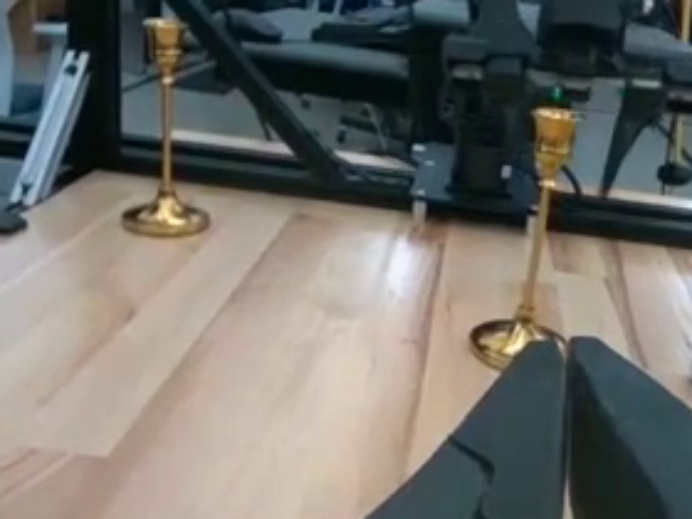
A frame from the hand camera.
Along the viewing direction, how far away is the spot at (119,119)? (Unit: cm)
79.7

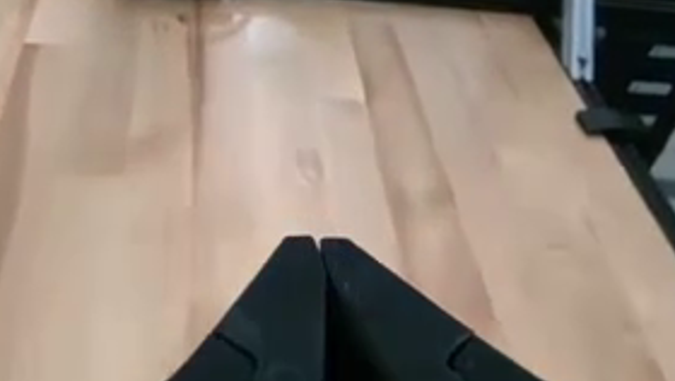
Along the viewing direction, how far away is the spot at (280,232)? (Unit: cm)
50.7

